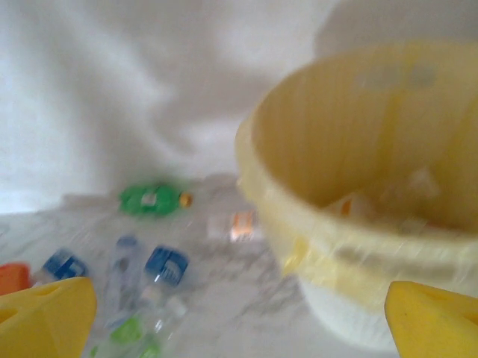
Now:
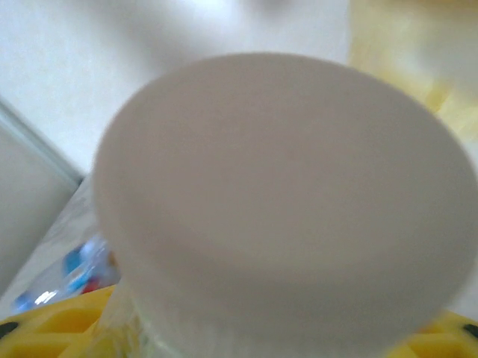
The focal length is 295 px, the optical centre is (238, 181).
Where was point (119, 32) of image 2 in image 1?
[16, 89]
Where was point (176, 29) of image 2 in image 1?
[83, 94]
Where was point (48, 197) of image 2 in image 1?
out of view
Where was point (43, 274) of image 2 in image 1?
out of view
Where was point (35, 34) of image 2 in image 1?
out of view
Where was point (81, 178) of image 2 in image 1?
out of view
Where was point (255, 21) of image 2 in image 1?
[167, 96]
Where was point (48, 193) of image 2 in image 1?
out of view
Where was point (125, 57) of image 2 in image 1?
[24, 113]
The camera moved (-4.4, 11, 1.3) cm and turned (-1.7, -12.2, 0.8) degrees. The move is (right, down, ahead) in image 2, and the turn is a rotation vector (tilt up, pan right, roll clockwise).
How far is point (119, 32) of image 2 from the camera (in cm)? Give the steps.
Match in image 1: (16, 89)
Lens distortion: small
Without the rotation = (16, 89) rotated by (1.7, 12.2, -0.8) degrees = (99, 93)
Disparity in y = 93 - 32 = 61 px
Pixels from centre = 93 - 181 = -88 px
Depth = (focal length × move down - pixels from centre × move ahead) / disparity = (295 × 11 - (-88) × 1.3) / 61 = (3245 - (-114.4)) / 61 = 3359.4 / 61 = 55.1 cm
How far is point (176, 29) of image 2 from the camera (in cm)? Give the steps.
Match in image 1: (83, 94)
Lens distortion: small
Without the rotation = (83, 94) rotated by (1.7, 12.2, -0.8) degrees = (154, 94)
Disparity in y = 94 - 29 = 65 px
Pixels from centre = 94 - 181 = -87 px
Depth = (focal length × move down - pixels from centre × move ahead) / disparity = (295 × 11 - (-87) × 1.3) / 65 = (3245 - (-113.1)) / 65 = 3358.1 / 65 = 51.7 cm
